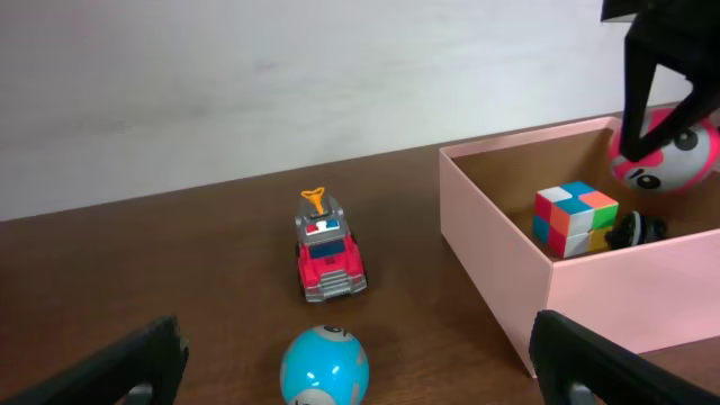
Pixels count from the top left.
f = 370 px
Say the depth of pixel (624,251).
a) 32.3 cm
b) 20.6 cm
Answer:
b
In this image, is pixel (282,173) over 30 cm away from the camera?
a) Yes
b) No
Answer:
a
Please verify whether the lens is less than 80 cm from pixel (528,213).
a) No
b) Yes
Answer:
b
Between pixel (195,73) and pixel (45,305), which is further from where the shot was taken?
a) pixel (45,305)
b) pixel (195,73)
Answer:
b
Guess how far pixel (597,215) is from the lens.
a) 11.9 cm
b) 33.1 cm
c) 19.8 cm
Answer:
b
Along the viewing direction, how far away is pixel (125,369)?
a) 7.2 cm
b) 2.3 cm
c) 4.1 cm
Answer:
a
